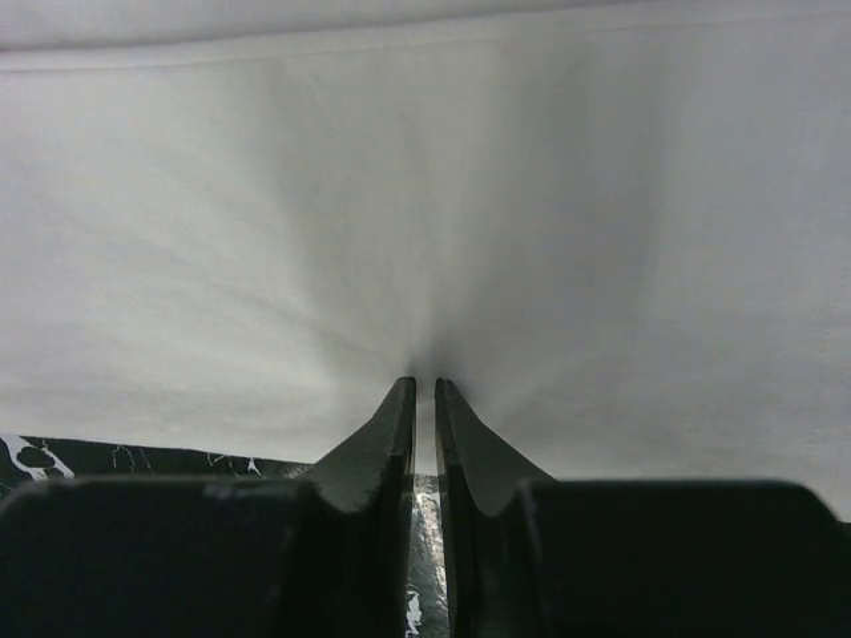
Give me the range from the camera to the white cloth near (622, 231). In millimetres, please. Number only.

122

